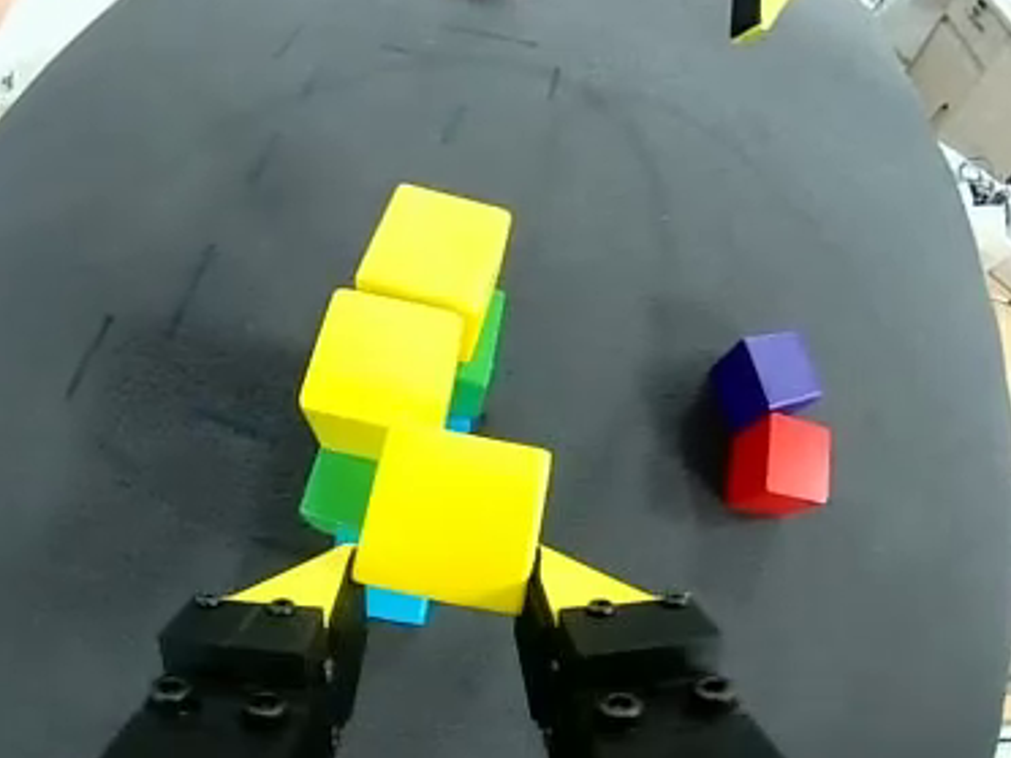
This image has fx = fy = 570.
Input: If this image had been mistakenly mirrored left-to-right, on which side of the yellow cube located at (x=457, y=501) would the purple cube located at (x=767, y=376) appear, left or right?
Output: left
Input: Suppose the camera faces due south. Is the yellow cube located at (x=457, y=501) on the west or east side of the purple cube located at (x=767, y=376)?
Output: east
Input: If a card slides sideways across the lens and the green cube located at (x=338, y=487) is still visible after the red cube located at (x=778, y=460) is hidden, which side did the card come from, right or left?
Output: right
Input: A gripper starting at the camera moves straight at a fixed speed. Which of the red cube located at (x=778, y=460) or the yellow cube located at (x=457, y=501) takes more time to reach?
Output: the red cube
